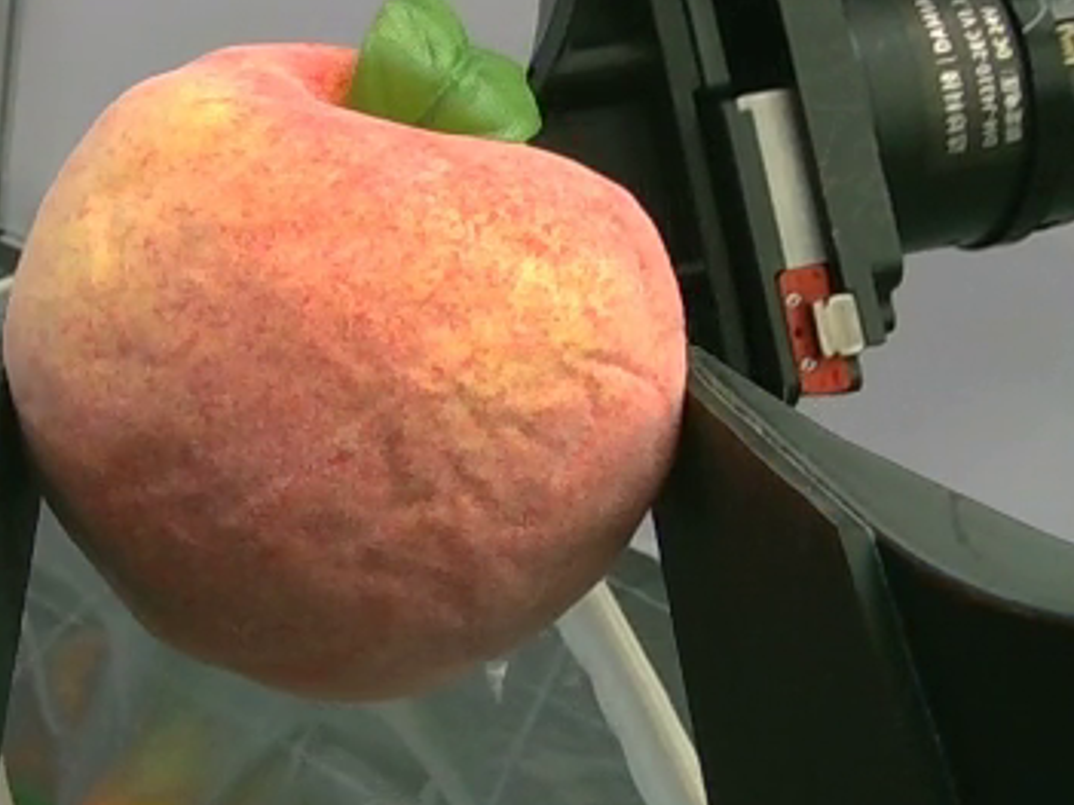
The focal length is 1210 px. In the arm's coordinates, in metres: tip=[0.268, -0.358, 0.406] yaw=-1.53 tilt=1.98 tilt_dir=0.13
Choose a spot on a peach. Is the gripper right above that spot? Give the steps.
Peach: at (347, 365)
Where the gripper would land: (352, 373)
Error right in the picture ≈ -0.006 m
Error up in the picture ≈ -0.044 m
Picture right, in the arm's axes = (cos(yaw), sin(yaw)) = (cos(-1.53), sin(-1.53)) = (0.041, -0.999)
Picture up, in the arm's axes = (-sin(yaw), cos(yaw)) = (0.999, 0.041)
Move = error right × picture right + error up × picture up = -0.006 × (0.041, -0.999) + (-0.044) × (0.999, 0.041) = (-0.044, 0.004) m
Target = tip + move = (0.268, -0.358) + (-0.044, 0.004) = (0.224, -0.354) m
Length of the move = √((-0.044)² + 0.004²) = 0.044 m
Lined up (within 0.02 m)? 0.044 ≥ 0.02, so no
